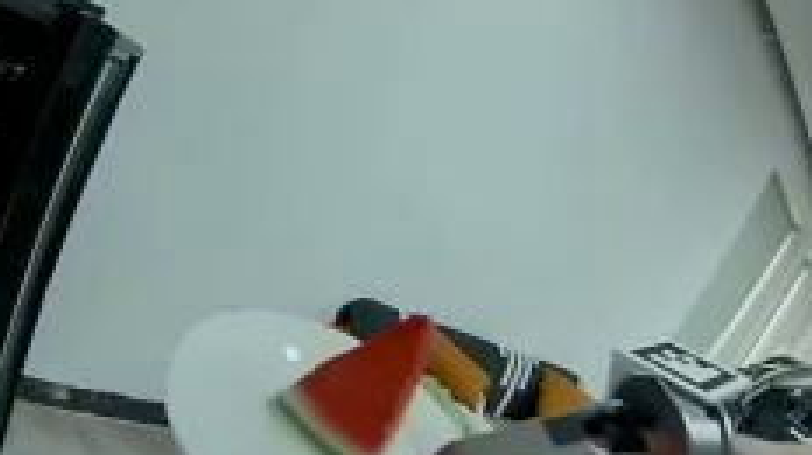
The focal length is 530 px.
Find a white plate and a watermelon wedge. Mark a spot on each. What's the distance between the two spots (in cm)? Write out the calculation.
White plate: pixel (232, 369), depth ≈ 22.8 cm
Watermelon wedge: pixel (355, 400), depth ≈ 23.0 cm
Offset across the image ≈ 5.6 cm
Depth offset = 23.0 − 22.8 = 0.2 cm
Total distance = √(offset across the image² + depth offset²) = √(5.6² + 0.2²) = 5.6 cm
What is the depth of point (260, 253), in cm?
151.7
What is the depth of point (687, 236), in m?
2.688
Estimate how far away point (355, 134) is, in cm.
147.6
